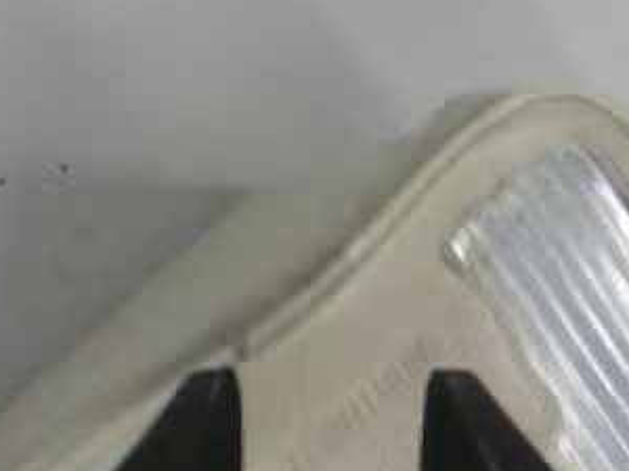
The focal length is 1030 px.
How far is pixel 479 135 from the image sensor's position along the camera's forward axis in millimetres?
236

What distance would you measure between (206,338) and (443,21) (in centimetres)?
21.3

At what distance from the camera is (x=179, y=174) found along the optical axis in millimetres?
343

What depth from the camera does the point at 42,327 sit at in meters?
0.323

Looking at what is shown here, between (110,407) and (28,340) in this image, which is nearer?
(110,407)

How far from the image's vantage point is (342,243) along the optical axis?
0.728ft

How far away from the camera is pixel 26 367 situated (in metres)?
0.320

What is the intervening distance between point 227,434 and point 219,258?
23.4 centimetres

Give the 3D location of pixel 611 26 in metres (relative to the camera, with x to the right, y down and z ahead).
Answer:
(0.119, -0.084, 0.409)

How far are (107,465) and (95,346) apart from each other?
0.129 meters

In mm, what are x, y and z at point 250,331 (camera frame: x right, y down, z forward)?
(-13, 19, 209)

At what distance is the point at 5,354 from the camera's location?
1.046 ft

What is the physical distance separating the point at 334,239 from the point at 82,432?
0.066 m

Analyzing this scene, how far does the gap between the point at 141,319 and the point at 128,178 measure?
0.155 feet

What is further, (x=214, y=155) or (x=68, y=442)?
(x=214, y=155)

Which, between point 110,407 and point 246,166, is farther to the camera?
point 246,166

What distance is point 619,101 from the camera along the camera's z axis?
0.405 metres

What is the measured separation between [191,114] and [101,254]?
2.21 inches

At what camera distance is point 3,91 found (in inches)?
12.92

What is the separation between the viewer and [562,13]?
402mm

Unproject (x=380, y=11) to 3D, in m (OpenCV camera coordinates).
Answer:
(0.024, -0.083, 0.376)
